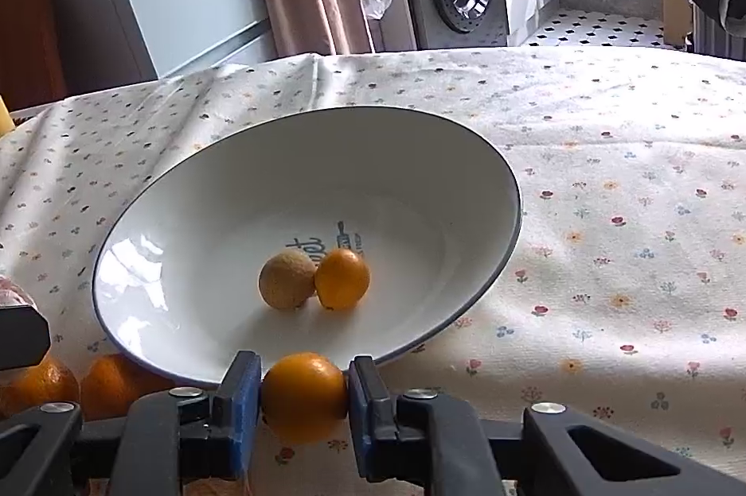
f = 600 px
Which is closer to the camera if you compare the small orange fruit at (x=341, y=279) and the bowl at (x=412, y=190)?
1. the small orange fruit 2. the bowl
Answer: 1
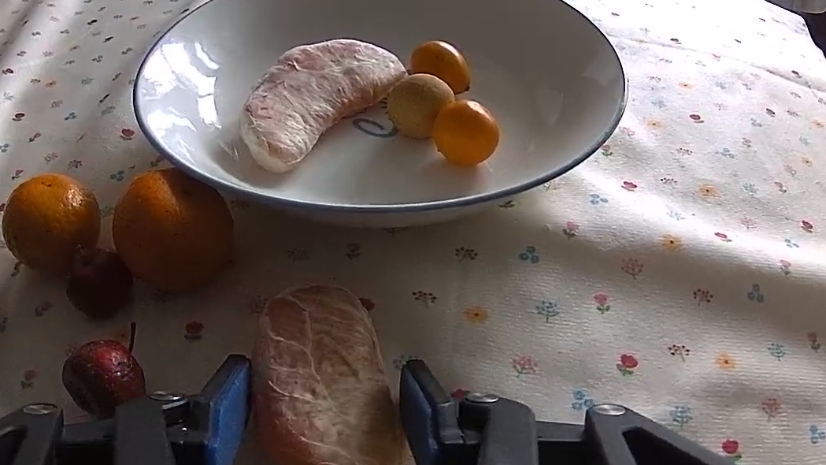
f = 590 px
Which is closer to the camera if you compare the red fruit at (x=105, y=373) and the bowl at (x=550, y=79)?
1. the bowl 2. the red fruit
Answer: 2
